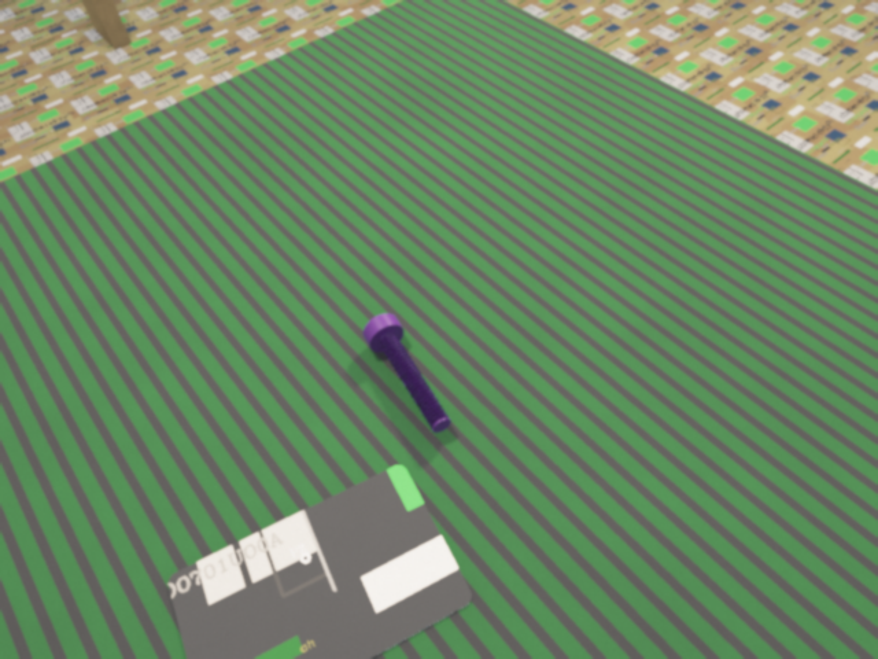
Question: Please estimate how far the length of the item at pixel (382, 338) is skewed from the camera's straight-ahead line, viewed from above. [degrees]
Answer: 24°.

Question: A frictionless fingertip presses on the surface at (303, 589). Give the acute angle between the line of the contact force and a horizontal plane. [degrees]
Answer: 90°.

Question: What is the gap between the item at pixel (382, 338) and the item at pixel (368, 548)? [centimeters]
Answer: 1.6 cm.

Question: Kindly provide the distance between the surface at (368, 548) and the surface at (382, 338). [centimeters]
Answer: 8.0 cm.

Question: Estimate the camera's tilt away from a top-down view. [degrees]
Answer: 38°.

